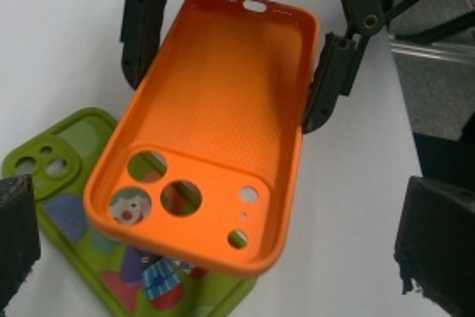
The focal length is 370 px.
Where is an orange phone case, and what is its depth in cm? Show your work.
Location: (211, 118)
Opposite edges: (130, 108), (299, 150)
Size in the image = √((299 − 130)² + (150 − 108)²) = 174 px
Real size ≈ 7.4 cm
Distance = focal length × real size / size in the image = 370 × 7.4 / 174 = 15.7 cm
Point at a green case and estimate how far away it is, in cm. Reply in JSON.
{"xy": [169, 300], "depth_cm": 18.3}
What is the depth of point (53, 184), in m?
0.210
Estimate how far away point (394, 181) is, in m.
0.245
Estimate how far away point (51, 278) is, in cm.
19.5
